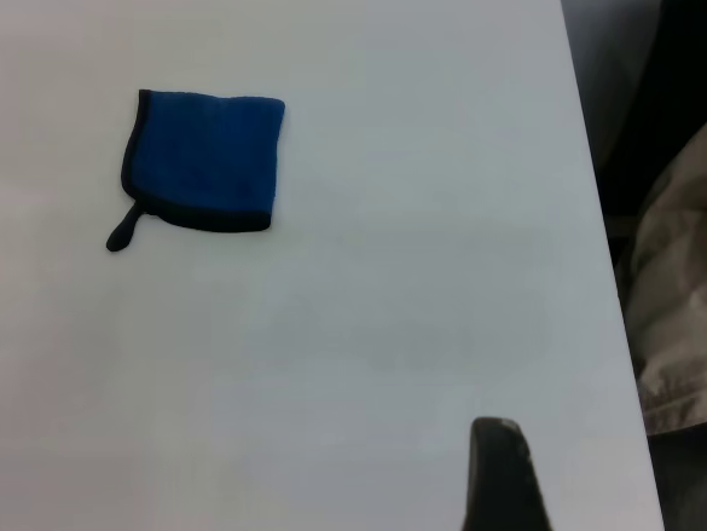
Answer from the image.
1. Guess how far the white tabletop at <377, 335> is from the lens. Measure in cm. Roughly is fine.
50
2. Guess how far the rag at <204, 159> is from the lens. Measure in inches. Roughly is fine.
22
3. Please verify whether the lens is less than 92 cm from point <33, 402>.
Yes
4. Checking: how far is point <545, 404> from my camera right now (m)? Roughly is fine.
0.49
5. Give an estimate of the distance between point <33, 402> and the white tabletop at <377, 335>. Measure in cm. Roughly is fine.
23
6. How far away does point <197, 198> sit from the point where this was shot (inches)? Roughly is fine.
21
